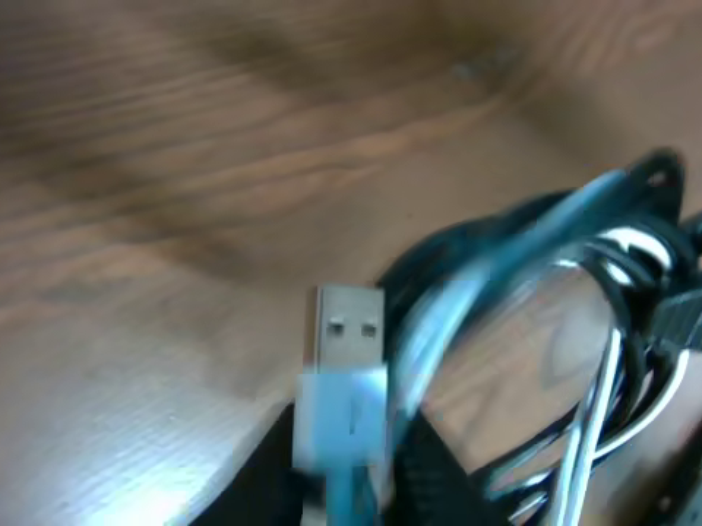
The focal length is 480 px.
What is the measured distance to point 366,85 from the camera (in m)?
0.323

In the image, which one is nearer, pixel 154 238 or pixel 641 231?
pixel 641 231

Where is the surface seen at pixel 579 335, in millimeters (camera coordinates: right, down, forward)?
(200, 63, 413)

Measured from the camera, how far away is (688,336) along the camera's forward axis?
0.394 feet

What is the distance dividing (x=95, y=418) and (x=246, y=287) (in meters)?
0.098

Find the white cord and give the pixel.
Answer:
(348, 417)

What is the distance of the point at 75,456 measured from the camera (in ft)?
0.730

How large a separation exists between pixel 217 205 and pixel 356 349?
0.204 meters

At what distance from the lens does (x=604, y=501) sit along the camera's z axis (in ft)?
1.340

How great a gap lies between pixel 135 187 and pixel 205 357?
96 mm

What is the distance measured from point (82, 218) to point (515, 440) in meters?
0.331

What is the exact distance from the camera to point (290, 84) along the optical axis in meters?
0.295

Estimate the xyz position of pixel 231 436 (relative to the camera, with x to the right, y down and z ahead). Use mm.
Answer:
(-65, 95, 259)

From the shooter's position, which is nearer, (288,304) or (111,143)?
(111,143)

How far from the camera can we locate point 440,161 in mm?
350

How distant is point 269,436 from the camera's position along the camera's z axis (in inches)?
3.07

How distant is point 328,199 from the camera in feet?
0.988

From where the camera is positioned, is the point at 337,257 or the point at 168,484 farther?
the point at 337,257
